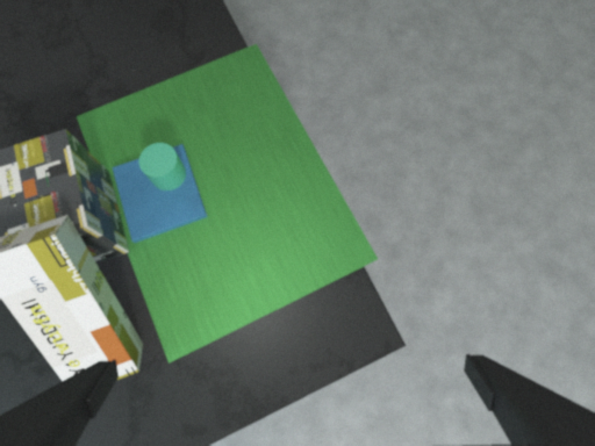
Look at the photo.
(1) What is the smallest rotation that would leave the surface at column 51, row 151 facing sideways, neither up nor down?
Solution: 90°.
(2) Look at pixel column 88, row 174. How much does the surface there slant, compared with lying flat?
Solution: 90°.
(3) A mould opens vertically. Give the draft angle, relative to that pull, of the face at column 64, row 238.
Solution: 0°.
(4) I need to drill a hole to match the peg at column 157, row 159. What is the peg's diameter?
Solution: 0.037 meters.
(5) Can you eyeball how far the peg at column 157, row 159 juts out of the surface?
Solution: 0.035 meters.
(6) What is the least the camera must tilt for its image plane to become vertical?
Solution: 72°.
